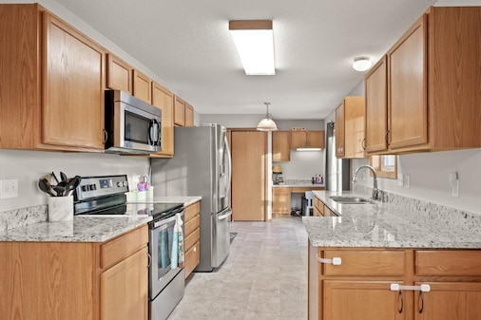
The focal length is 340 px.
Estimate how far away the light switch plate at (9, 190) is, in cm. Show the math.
Opposite edges: (8, 179), (8, 198)
Real size ≈ 11.2 cm
Size in the image = 198 - 179 = 19 px
Depth = focal length * real size / size in the image = 340 * 11.2 / 19 = 200.4 cm
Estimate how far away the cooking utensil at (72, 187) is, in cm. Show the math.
Opposite edges: (77, 175), (66, 196)
Real size ≈ 15.4 cm
Size in the image = sqrt((77 - 66)^2 + (196 - 175)^2) = 24 px
Depth = focal length * real size / size in the image = 340 * 15.4 / 24 = 218.2 cm
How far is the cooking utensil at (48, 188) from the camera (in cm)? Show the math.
Opposite edges: (38, 179), (55, 196)
Real size ≈ 15.0 cm
Size in the image = sqrt((55 - 38)^2 + (196 - 179)^2) = 24 px
Depth = focal length * real size / size in the image = 340 * 15.0 / 24 = 212.5 cm
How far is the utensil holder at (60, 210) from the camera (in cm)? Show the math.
Opposite edges: (47, 208), (74, 208)
Real size ≈ 17.1 cm
Size in the image = 74 - 47 = 27 px
Depth = focal length * real size / size in the image = 340 * 17.1 / 27 = 215.3 cm
